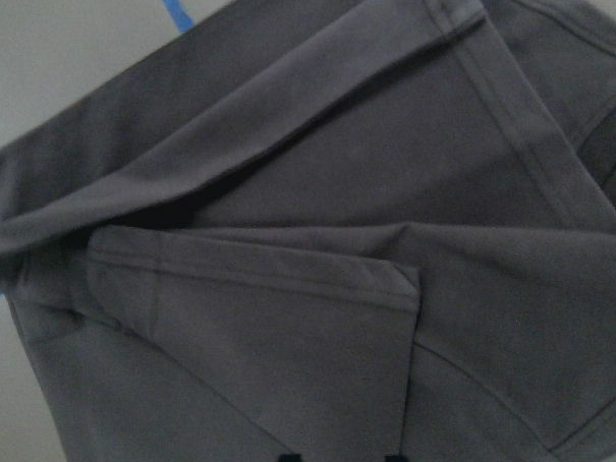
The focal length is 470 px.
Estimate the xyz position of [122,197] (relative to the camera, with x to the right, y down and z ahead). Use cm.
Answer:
(-10.8, -1.9, 27.3)

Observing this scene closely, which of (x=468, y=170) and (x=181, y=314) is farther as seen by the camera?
(x=181, y=314)

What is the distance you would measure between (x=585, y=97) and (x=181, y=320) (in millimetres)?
226

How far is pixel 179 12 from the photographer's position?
267 millimetres

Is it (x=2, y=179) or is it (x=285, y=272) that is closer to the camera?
(x=285, y=272)

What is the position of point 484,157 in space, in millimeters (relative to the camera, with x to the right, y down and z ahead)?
(83, -35, 222)

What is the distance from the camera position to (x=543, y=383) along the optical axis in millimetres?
211

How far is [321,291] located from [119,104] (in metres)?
0.16

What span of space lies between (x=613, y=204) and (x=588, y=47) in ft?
0.23

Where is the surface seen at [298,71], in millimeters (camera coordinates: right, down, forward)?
(-5, -84, 246)

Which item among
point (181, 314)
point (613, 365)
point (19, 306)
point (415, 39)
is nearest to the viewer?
point (613, 365)

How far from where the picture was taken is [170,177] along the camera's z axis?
0.27 m

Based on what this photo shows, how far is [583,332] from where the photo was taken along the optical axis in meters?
0.21

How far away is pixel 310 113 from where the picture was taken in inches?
9.61

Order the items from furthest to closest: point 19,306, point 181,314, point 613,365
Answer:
point 19,306 > point 181,314 > point 613,365

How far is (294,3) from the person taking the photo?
0.812ft

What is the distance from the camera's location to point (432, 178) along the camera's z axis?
0.23 m

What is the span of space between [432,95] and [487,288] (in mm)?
96

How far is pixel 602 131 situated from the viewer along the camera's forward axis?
0.688ft

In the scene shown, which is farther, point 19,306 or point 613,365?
point 19,306

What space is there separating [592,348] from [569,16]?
14.8cm

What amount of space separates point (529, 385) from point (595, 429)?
0.103 ft

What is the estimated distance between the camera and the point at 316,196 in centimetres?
24.3
